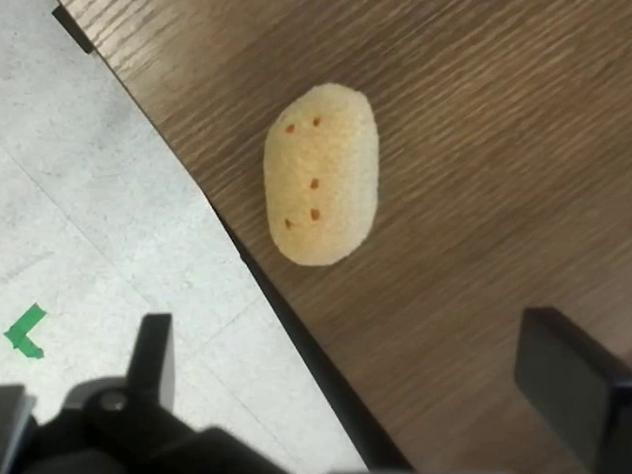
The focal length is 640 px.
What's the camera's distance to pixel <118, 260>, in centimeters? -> ~93.5 cm.
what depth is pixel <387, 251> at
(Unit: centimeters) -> ~25.0 cm.
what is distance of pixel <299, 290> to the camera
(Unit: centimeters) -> ~24.8 cm.
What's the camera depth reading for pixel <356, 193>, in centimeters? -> ~21.1 cm.
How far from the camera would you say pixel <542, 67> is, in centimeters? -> ~24.6 cm.
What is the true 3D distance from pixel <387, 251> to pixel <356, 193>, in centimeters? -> ~4.6 cm.
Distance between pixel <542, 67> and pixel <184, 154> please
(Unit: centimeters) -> ~13.4 cm.
